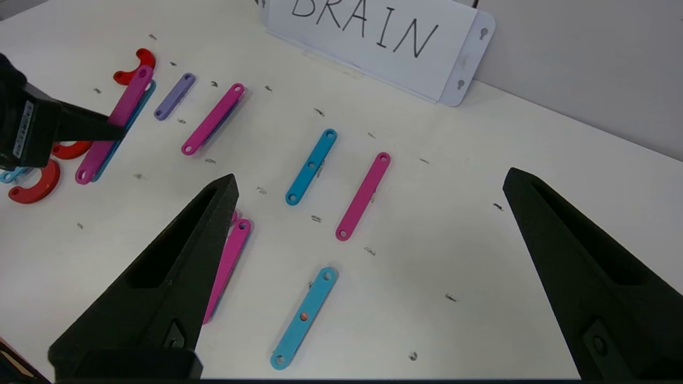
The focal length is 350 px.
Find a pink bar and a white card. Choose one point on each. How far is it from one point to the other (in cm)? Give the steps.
Pink bar: pixel (373, 177), depth ≈ 44.0 cm
White card: pixel (373, 43), depth ≈ 48.1 cm
Difference in the image plane ≈ 18.9 cm
Depth difference = 48.1 - 44.0 = 4.1 cm
Total distance = √(difference in the image plane² + depth difference²) = √(18.9² + 4.1²) = 19.3 cm
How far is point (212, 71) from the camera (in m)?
0.532
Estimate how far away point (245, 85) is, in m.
0.517
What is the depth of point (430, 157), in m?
0.454
